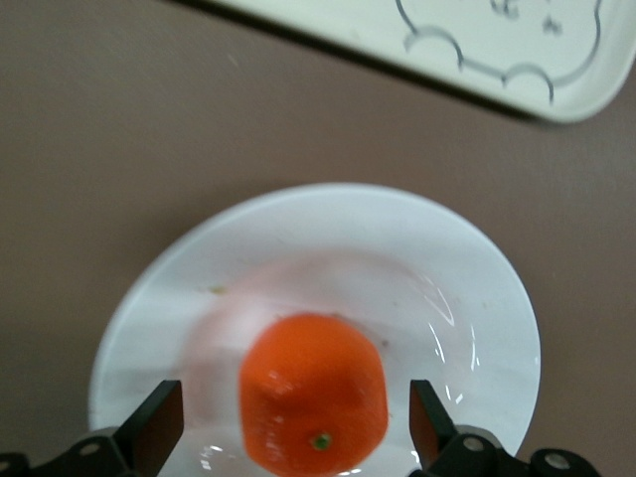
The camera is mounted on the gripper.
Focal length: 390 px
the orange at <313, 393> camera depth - 159mm
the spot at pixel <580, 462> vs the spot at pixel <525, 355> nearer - the spot at pixel <580, 462>
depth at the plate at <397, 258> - 192mm
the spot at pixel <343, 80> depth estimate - 188mm
